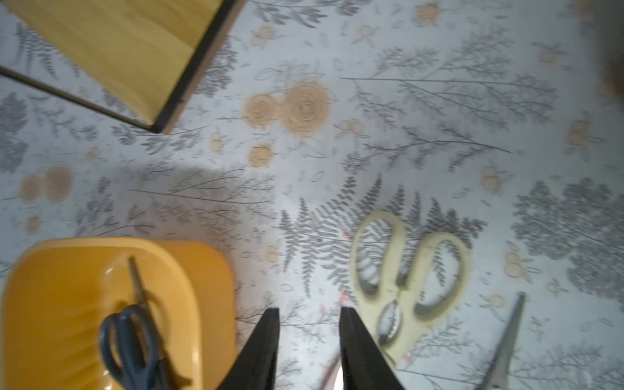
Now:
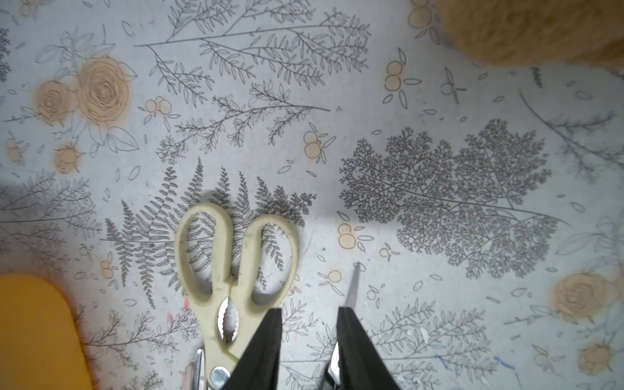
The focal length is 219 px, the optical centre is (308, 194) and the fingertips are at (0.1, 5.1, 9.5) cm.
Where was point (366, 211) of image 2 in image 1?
[537, 245]
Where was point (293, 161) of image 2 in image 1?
[469, 189]
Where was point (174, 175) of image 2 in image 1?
[353, 184]
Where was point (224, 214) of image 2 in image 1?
[401, 224]
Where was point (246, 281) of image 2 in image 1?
[418, 289]
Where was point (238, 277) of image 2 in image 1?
[409, 283]
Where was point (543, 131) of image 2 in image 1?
out of view
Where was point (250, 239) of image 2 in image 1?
[430, 251]
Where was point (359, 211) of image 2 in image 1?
[529, 244]
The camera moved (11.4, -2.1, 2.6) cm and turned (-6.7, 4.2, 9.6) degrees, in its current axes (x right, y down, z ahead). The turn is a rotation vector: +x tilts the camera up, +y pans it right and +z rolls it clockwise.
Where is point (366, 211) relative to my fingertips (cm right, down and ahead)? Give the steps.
Same point in image 1: (537, 245)
Lens distortion: small
With the camera's turn undone = (537, 245) rotated by (6.7, -4.2, -9.6) degrees = (507, 182)
Shift in x = 507 − 366 = 141 px
Pixels from centre = 507 − 308 = 199 px
Depth = (focal length × move right − pixels from centre × move ahead) ÷ shift = (219 × 11.4 − 199 × 2.6) ÷ 141 = (2496.6 − 517.4) ÷ 141 = 1979.2 ÷ 141 = 14.0 cm
Right of the camera = (x − centre x) × depth ÷ focal length = (366 − 308) × 14.0 ÷ 219 = 3.7 cm
Down from the camera = (y − centre y) × depth ÷ focal length = (211 − 194) × 14.0 ÷ 219 = 1.1 cm
From the fingertips = (right, down, depth) − fingertips = (3.7, 1.1, 14.0) − (0.1, 5.1, 9.5) = (3.6, -4.0, 4.5) cm
If I closed now, would that point be between the fingertips? no
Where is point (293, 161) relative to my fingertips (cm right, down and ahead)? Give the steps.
Same point in image 1: (469, 189)
Lens distortion: small
With the camera's turn undone = (469, 189) rotated by (6.7, -4.2, -9.6) degrees = (443, 139)
Shift in x = 443 − 293 = 150 px
Pixels from centre = 443 − 308 = 135 px
Depth = (focal length × move right − pixels from centre × move ahead) ÷ shift = (219 × 11.4 − 135 × 2.6) ÷ 150 = (2496.6 − 351) ÷ 150 = 2145.6 ÷ 150 = 14.3 cm
Right of the camera = (x − centre x) × depth ÷ focal length = (293 − 308) × 14.3 ÷ 219 = -1.0 cm
Down from the camera = (y − centre y) × depth ÷ focal length = (161 − 194) × 14.3 ÷ 219 = -2.2 cm
From the fingertips = (right, down, depth) − fingertips = (-1.0, -2.2, 14.3) − (0.1, 5.1, 9.5) = (-1.1, -7.3, 4.8) cm
If I closed now, would that point be between the fingertips? no
